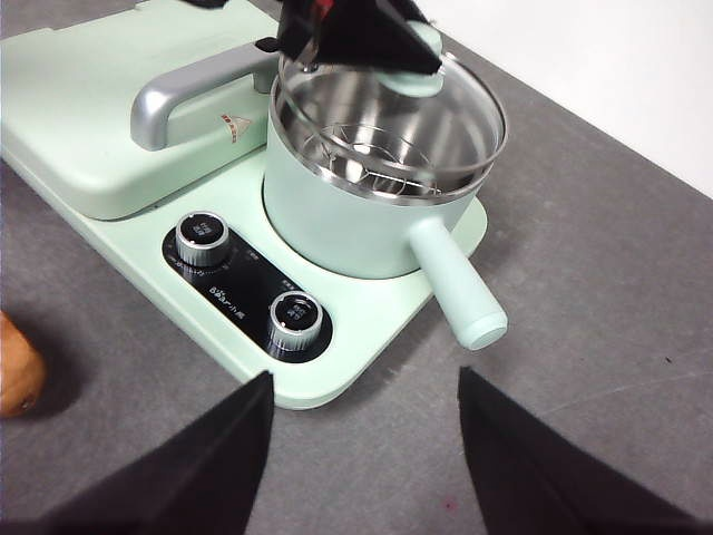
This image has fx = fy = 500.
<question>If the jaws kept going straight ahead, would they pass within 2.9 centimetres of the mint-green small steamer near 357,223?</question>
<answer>Yes</answer>
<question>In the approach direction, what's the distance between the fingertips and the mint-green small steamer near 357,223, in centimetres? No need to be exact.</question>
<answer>20</answer>
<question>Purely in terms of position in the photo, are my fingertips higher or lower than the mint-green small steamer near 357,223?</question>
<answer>Lower</answer>
